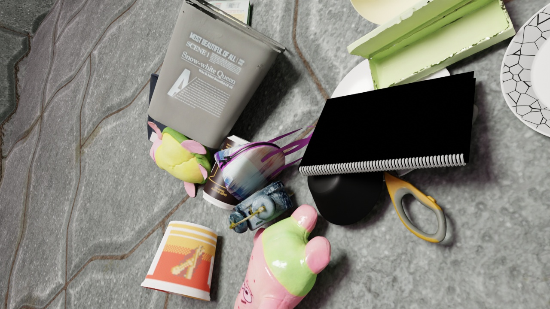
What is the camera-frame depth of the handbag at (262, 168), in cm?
64.5
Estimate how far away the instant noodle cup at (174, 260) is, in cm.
73.0
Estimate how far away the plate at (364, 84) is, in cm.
58.3
